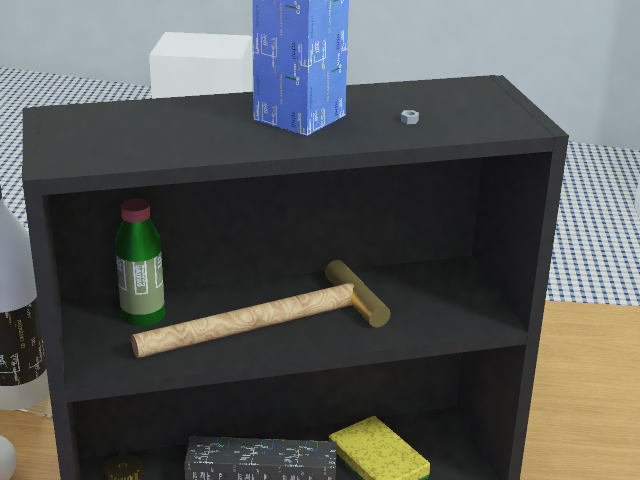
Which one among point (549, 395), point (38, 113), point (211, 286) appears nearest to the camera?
point (38, 113)

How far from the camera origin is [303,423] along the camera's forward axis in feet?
4.544

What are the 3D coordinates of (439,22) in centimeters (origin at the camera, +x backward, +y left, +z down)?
(-408.9, -45.7, -83.1)

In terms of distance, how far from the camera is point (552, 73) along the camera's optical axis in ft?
13.302

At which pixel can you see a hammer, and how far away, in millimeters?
(269, 314), 1159 millimeters

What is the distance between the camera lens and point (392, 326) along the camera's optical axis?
1179mm

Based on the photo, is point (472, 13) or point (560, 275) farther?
point (472, 13)

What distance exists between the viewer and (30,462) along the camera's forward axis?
134.2 cm

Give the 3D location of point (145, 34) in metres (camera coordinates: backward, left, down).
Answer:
(-4.476, 0.730, -0.860)

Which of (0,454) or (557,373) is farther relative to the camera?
(557,373)

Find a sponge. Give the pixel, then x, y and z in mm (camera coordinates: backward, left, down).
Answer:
[378, 453], at (-1310, -72, 261)

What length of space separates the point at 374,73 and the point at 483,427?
3057mm

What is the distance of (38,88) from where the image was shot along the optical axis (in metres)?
4.542

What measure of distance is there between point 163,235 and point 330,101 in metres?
0.269

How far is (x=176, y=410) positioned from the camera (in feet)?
4.354

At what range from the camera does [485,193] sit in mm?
1256

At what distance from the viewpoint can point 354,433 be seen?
1.342m

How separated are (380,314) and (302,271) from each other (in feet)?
0.465

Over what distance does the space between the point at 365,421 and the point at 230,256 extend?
29.4 cm
